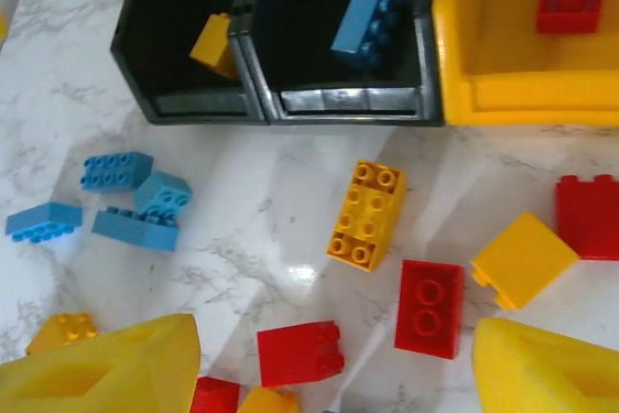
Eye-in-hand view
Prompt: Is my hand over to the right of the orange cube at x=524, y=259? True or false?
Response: False

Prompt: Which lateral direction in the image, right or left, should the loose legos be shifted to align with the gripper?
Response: Right

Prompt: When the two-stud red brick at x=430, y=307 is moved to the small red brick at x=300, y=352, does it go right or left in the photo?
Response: Left

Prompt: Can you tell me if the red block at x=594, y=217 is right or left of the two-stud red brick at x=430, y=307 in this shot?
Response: Right

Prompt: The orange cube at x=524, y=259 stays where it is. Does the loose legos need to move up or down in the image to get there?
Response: Up

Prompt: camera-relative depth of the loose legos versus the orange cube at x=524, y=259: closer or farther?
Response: Farther

